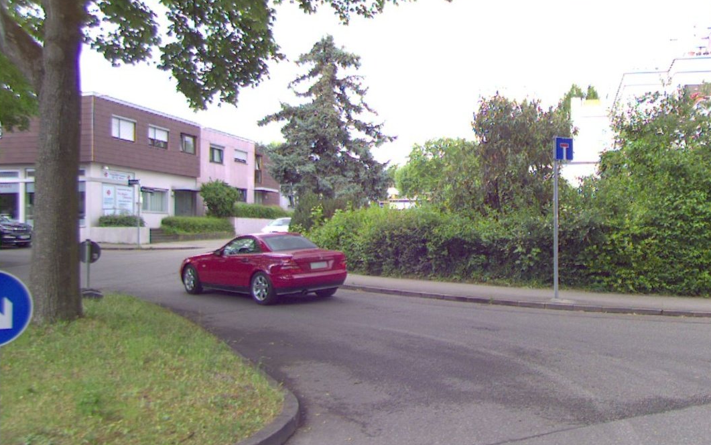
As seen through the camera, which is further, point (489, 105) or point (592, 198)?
point (489, 105)

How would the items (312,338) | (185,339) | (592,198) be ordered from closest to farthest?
(185,339) < (312,338) < (592,198)

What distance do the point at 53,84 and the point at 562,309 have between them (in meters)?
8.11

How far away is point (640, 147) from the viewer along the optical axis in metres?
14.8

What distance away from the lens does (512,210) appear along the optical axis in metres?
14.6

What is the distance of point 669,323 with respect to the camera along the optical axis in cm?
932

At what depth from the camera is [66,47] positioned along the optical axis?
7933 millimetres

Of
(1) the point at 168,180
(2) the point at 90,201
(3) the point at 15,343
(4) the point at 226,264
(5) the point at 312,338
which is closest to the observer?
(3) the point at 15,343

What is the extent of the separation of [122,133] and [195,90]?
25016mm

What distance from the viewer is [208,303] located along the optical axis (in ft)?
39.2

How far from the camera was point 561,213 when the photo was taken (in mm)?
13772

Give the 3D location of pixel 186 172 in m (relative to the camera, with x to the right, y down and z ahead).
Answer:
(-10.40, -2.97, 42.54)

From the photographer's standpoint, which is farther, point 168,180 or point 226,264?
point 168,180

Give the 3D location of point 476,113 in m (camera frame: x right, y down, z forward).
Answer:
(3.14, -2.70, 16.85)

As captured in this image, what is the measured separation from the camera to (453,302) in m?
11.7

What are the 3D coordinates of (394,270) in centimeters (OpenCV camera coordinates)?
(98, 114, 1622)

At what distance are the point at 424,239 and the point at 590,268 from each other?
13.0ft

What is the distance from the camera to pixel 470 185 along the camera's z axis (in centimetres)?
1670

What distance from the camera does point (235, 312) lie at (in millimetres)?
10852

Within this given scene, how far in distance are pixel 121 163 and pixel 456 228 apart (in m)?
26.2

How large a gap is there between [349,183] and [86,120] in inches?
675

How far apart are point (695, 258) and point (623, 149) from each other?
3.31 m

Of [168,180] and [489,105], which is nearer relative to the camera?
[489,105]
